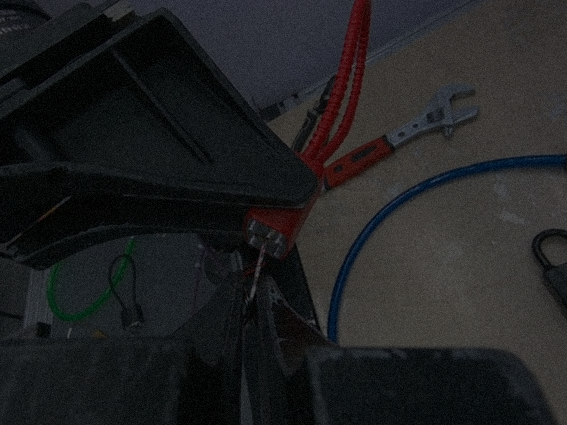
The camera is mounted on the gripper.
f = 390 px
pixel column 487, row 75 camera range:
53.4 cm
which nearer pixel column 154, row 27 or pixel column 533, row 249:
pixel column 154, row 27
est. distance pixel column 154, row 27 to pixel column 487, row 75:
52.9 cm
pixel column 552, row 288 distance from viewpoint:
38.4 cm
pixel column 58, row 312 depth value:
68.5 cm
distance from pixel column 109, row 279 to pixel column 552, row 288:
63.4 cm
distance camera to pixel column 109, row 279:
66.1 cm
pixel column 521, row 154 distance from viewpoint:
47.0 cm
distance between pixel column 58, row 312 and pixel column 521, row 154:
77.6 cm
